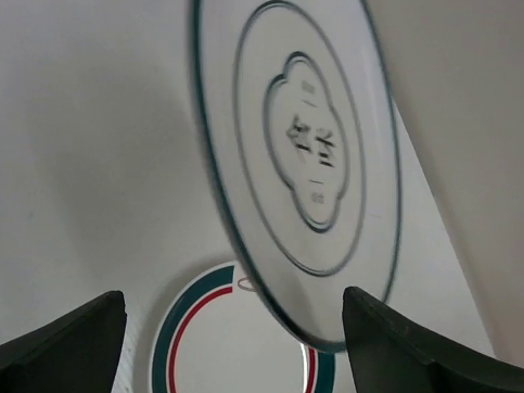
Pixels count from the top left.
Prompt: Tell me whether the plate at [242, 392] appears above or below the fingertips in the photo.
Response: below

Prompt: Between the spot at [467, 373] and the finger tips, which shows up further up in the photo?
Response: the finger tips

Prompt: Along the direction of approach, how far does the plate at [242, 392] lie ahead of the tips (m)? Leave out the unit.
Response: 0.053

